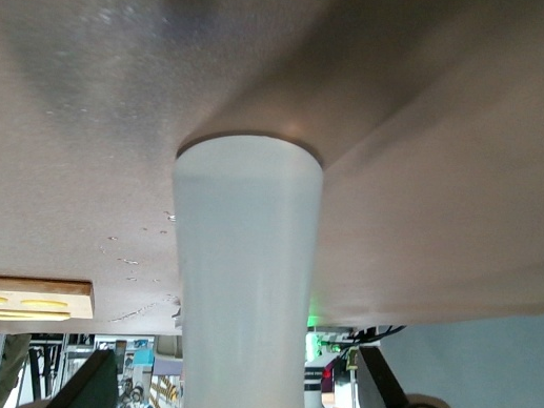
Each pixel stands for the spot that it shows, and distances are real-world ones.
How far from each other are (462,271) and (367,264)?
11.7cm

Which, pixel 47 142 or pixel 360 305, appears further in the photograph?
pixel 360 305

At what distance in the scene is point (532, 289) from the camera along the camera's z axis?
56.4cm

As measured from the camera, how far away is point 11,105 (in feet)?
0.483

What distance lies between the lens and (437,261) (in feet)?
1.281

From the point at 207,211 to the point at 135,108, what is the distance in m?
0.050

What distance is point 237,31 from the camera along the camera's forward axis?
0.114 m

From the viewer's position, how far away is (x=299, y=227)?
176 mm

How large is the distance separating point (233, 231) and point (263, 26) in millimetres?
82

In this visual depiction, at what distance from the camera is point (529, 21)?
111mm

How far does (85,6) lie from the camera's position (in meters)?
0.105

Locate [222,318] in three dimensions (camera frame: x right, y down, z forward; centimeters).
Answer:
(-2.0, 4.5, 16.1)

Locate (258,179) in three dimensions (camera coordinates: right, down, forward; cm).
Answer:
(-0.6, -1.0, 17.0)

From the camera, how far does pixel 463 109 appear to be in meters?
0.150

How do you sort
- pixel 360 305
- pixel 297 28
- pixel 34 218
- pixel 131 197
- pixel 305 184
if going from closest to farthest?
pixel 297 28 < pixel 305 184 < pixel 131 197 < pixel 34 218 < pixel 360 305

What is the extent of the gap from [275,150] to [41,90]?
9.0 centimetres

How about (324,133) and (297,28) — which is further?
(324,133)

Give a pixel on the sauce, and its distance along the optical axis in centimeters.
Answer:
[248, 265], 16.4 centimeters
